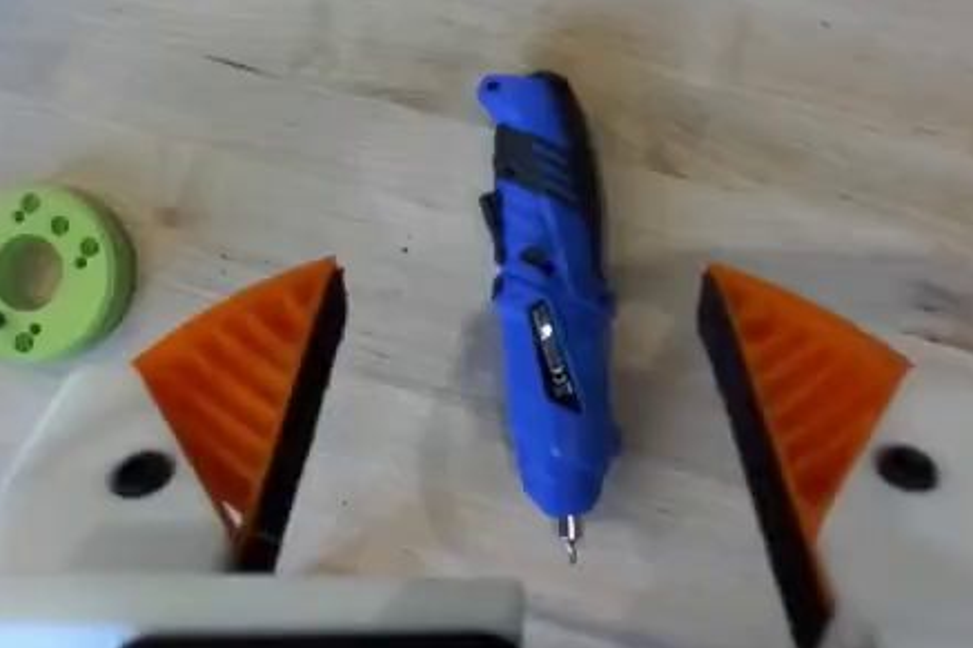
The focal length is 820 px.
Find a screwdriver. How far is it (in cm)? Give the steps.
Location: (546, 281)
Edge pixels: (525, 74), (579, 518)
Apparent span = √((579 − 525)² + (518 − 74)²) = 447 px
Real span ≈ 20.1 cm
Depth = focal length × real span / apparent span = 820 × 20.1 / 447 = 36.9 cm
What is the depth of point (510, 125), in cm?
37.2
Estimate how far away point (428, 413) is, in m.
0.404
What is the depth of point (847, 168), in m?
0.393
